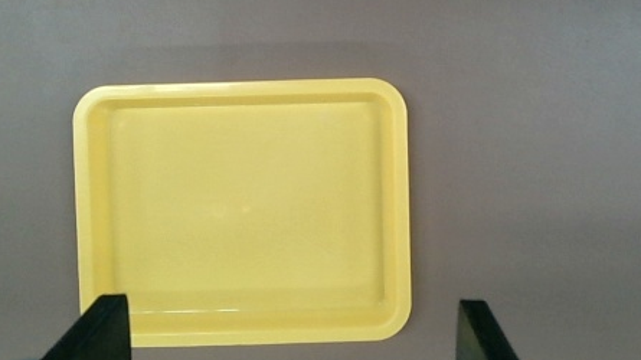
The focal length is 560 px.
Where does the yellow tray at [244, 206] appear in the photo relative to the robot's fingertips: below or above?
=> above
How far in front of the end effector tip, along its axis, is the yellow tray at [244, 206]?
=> ~41.2 cm
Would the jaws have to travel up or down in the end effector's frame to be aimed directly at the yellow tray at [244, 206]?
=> down
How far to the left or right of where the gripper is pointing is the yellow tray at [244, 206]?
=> left by 8.1 cm
